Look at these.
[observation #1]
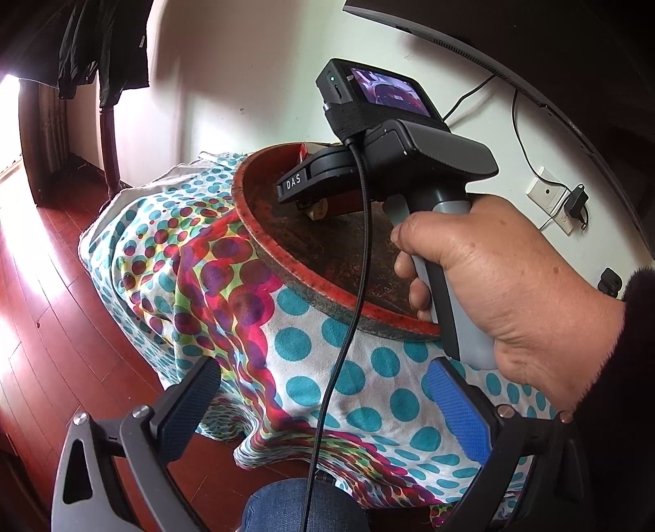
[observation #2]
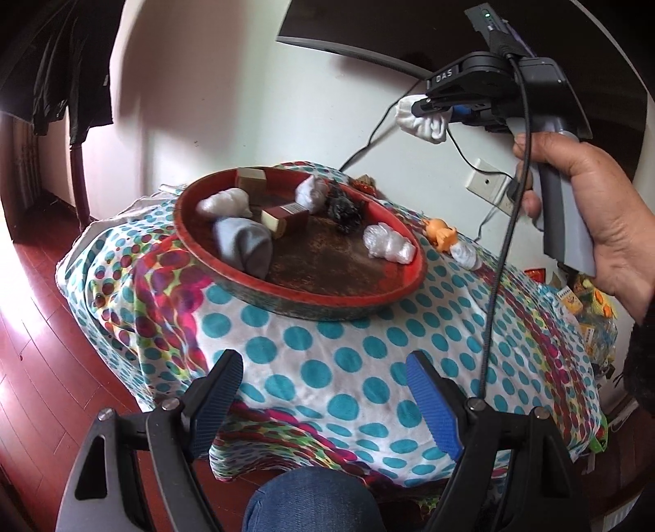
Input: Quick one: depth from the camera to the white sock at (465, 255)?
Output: 40.7cm
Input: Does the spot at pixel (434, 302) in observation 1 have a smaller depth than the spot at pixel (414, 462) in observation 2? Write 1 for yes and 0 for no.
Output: 1
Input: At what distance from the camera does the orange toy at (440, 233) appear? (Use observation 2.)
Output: 43.4cm
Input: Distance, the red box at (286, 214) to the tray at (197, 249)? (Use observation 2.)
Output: 13.9cm
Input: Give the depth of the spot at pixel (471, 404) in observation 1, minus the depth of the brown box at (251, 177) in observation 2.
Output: -26.3cm
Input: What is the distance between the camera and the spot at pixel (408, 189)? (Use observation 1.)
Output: 13.0cm
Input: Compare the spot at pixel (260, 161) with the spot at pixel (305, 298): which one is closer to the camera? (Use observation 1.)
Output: the spot at pixel (305, 298)
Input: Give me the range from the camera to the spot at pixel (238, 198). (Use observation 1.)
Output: 19.0cm
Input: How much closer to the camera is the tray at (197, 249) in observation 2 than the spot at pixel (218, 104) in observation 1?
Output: 37.3cm
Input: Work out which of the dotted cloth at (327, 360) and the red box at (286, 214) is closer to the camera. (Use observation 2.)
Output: the dotted cloth
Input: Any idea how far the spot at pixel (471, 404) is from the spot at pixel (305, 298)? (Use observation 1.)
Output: 13.7cm
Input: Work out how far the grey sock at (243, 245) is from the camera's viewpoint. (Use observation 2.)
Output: 21.7cm
